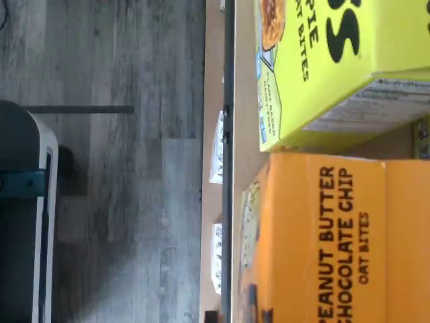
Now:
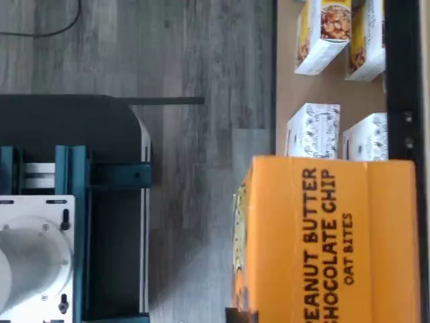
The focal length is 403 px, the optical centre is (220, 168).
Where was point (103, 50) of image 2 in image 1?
[30, 57]
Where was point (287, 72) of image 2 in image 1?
[214, 83]
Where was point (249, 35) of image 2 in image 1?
[181, 45]
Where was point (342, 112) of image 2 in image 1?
hidden
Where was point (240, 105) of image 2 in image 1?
[170, 114]
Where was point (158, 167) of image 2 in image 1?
[83, 177]
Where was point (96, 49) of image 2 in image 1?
[22, 56]
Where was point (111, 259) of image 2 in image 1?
[2, 271]
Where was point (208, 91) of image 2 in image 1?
[138, 100]
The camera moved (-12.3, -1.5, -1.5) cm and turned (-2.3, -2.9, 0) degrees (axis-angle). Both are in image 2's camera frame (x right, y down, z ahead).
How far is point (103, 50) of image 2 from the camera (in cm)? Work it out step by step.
Match in image 1: (30, 57)
Lens distortion: small
With the camera's turn undone = (30, 57) rotated by (2.3, 2.9, 0) degrees = (52, 42)
Disparity in x = 52 - 103 = -51 px
Pixels from centre = 52 - 220 = -168 px
Depth = (focal length * move right - pixels from centre * move ahead) / disparity = (403 * (-12.3) - (-168) * (-1.5)) / (-51) = (-4956.9 - 252) / (-51) = -5208.9 / (-51) = 102.1 cm
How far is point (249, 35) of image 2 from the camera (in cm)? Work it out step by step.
Match in image 1: (181, 45)
Lens distortion: small
With the camera's turn undone = (181, 45) rotated by (2.3, 2.9, 0) degrees = (201, 28)
Disparity in x = 201 - 249 = -48 px
Pixels from centre = 201 - 220 = -19 px
Depth = (focal length * move right - pixels from centre * move ahead) / disparity = (403 * (-12.3) - (-19) * (-1.5)) / (-48) = (-4956.9 - 28.5) / (-48) = -4985.4 / (-48) = 103.9 cm
